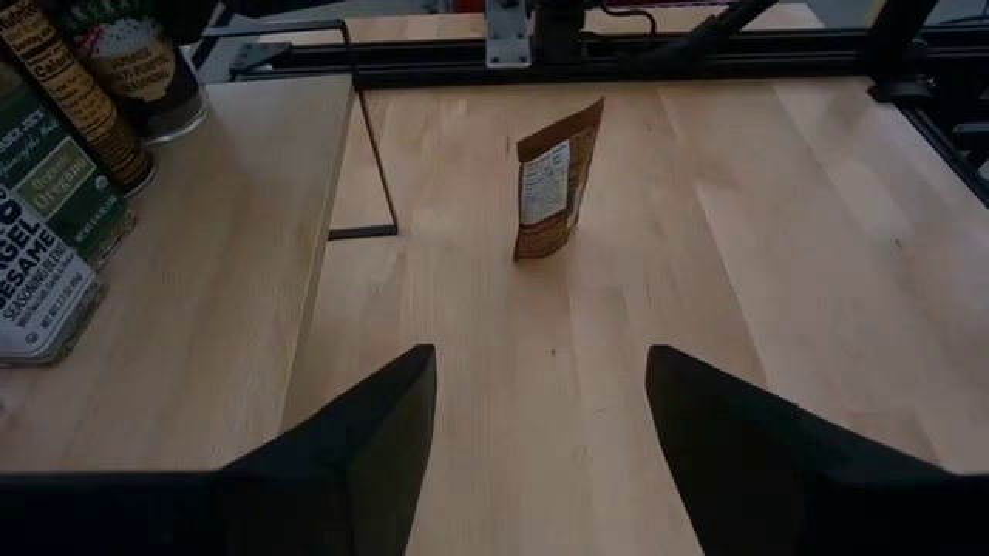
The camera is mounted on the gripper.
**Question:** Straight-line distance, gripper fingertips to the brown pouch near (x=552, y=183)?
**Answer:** approximately 0.263 m

